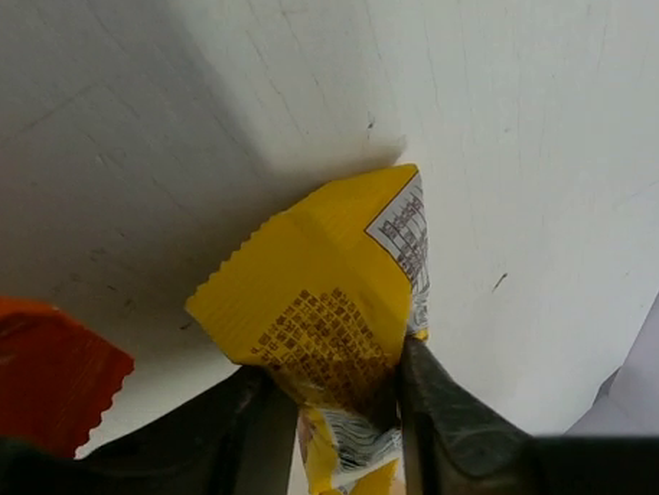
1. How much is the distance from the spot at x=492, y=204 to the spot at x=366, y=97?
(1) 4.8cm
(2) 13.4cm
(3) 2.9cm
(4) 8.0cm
4
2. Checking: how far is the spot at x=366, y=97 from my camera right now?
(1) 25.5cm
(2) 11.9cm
2
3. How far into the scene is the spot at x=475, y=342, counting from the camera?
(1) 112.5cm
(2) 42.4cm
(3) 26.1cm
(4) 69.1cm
3
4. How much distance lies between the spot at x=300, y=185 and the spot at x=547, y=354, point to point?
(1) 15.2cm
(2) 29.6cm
2
